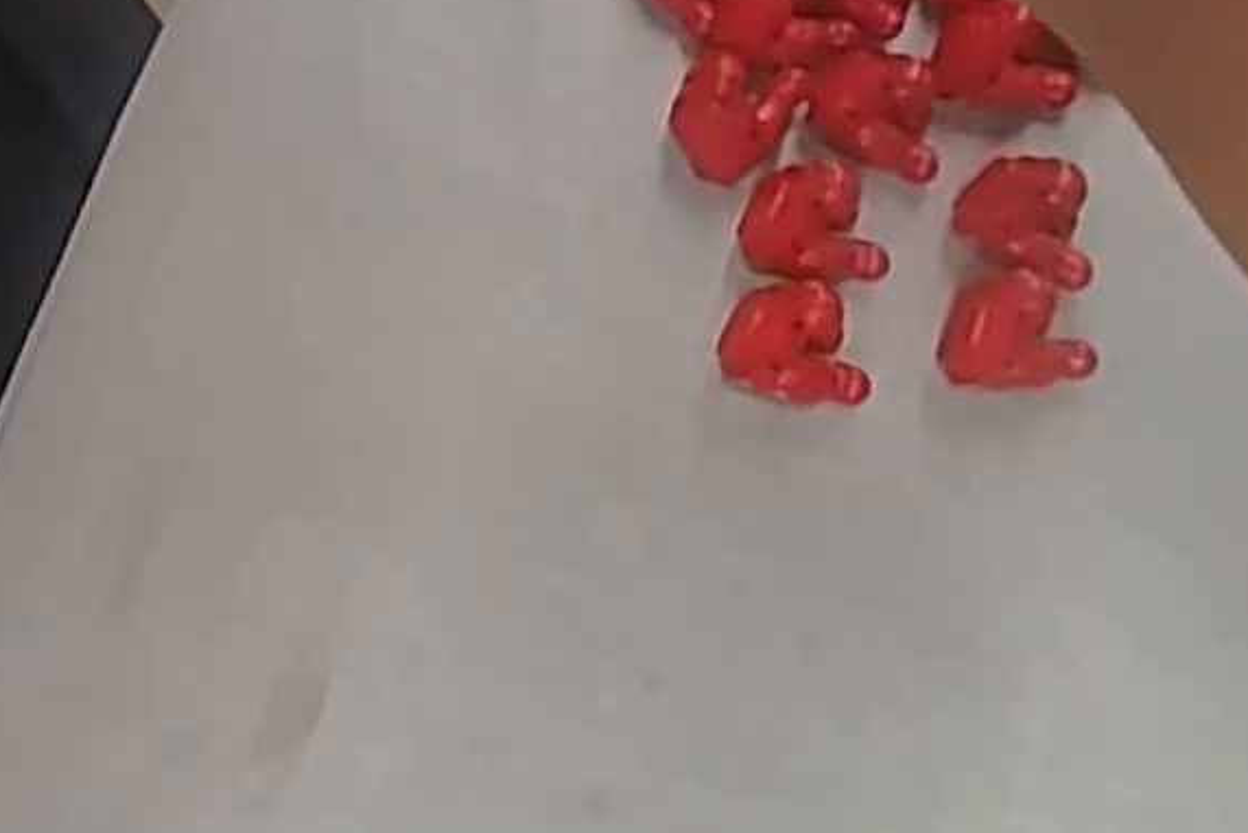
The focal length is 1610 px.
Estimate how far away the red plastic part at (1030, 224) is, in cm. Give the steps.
Opposite edges: (950, 221), (1079, 221)
Actual size: about 2.1 cm
Size in the image = 1079 - 950 = 129 px
Distance from the camera = focal length * actual size / size in the image = 1610 * 2.1 / 129 = 26.2 cm
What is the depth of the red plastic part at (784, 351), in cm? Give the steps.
Opposite edges: (719, 373), (869, 374)
Actual size: about 2.4 cm
Size in the image = sqrt((869 - 719)^2 + (374 - 373)^2) = 150 px
Distance from the camera = focal length * actual size / size in the image = 1610 * 2.4 / 150 = 25.8 cm
